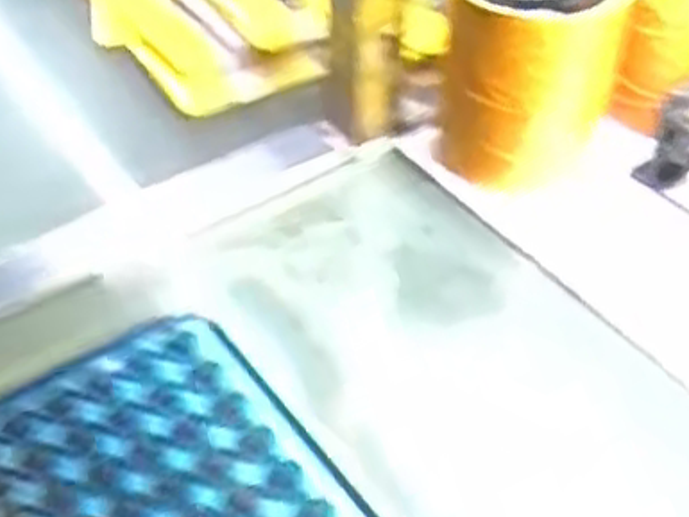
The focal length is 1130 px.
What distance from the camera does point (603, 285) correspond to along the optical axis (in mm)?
577

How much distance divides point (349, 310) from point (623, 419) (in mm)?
124

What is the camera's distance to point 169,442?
448 millimetres

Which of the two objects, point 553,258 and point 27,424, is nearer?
point 27,424

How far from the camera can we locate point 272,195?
561 millimetres

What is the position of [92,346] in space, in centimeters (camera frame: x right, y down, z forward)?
(-11.0, 3.8, 48.8)

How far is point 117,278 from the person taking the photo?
0.524m

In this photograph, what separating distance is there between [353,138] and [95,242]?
0.467 ft

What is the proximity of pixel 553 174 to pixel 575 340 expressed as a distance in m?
0.097

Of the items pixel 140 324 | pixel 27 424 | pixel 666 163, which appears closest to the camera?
pixel 27 424

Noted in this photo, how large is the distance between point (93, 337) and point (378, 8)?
19.9 cm

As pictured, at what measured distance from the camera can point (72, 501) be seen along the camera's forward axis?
1.404 feet

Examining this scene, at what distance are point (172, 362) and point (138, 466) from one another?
51mm

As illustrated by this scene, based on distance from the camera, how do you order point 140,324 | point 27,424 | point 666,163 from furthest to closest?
point 666,163 → point 140,324 → point 27,424

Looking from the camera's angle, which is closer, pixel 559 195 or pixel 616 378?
pixel 616 378

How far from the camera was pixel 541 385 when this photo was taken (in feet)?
1.606

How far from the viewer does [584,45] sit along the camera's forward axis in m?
0.499

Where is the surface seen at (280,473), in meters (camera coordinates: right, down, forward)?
(-0.025, 0.082, 0.438)

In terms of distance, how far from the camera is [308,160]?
22.48 inches

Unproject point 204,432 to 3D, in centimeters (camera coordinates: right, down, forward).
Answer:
(-5.6, 6.9, 45.3)

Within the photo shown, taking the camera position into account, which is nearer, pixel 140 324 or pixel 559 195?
pixel 140 324

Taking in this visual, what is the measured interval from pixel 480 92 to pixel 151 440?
0.729 ft

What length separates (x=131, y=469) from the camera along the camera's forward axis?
0.439m
